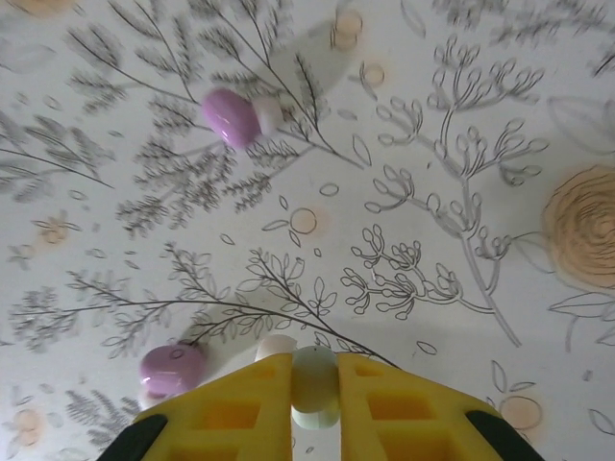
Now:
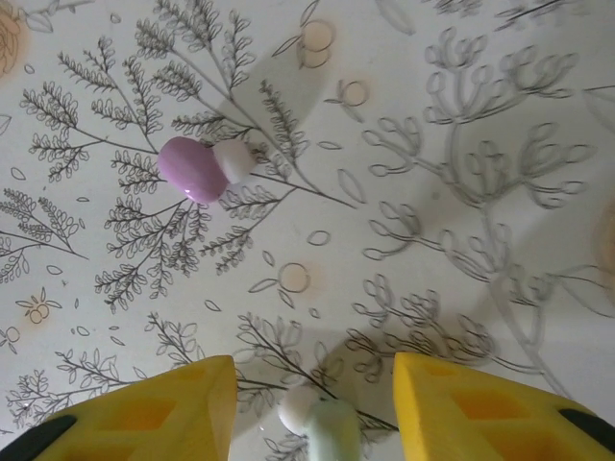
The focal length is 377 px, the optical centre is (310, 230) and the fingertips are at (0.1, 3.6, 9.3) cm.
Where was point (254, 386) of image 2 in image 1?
[256, 312]
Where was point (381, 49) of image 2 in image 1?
[399, 43]
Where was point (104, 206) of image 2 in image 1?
[135, 142]
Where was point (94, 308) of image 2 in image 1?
[113, 234]
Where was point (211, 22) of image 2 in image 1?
out of view
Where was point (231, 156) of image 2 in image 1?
[267, 110]
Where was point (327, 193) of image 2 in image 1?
[340, 153]
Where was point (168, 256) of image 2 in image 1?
[192, 193]
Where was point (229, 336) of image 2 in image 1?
[239, 267]
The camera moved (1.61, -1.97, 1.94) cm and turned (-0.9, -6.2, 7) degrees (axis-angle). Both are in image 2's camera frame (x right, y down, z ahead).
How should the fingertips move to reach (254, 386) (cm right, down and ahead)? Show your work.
In image 1: (256, 312)
Lens distortion: small
Corrected for the turn = (256, 312) rotated by (0.9, 6.2, -7) degrees = (307, 309)
Shift in y = 309 − 386 = -77 px
Pixels from centre = 309 − 230 = 79 px
Depth = (focal length × move down − pixels from centre × move ahead) ÷ shift = (377 × (-1.97) − 79 × 1.94) ÷ (-77) = (-742.69 − 153.26) ÷ (-77) = -895.95 ÷ (-77) = 11.6 cm
Right of the camera = (x − centre x) × depth ÷ focal length = (254 − 310) × 11.6 ÷ 377 = -1.7 cm
Down from the camera = (y − centre y) × depth ÷ focal length = (386 − 230) × 11.6 ÷ 377 = 4.8 cm
Offset = (right, down, depth) − fingertips = (-1.7, 4.8, 11.6) − (0.1, 3.6, 9.3) = (-1.8, 1.2, 2.3) cm
Would closing now pinch that exact spot? no
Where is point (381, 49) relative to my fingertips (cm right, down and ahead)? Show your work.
In image 1: (399, 43)
Lens distortion: small
Corrected for the turn = (399, 43) rotated by (0.9, 6.2, -7) degrees = (419, 18)
Shift in x = 419 − 381 = 38 px
Pixels from centre = 419 − 310 = 109 px
Depth = (focal length × move right − pixels from centre × move ahead) ÷ shift = (377 × 1.61 − 109 × 1.94) ÷ 38 = (606.97 − 211.46) ÷ 38 = 395.51 ÷ 38 = 10.4 cm
Right of the camera = (x − centre x) × depth ÷ focal length = (381 − 310) × 10.4 ÷ 377 = 2.0 cm
Down from the camera = (y − centre y) × depth ÷ focal length = (49 − 230) × 10.4 ÷ 377 = -5.0 cm
Offset = (right, down, depth) − fingertips = (2.0, -5.0, 10.4) − (0.1, 3.6, 9.3) = (1.9, -8.6, 1.1) cm
Would closing now pinch that exact spot? no
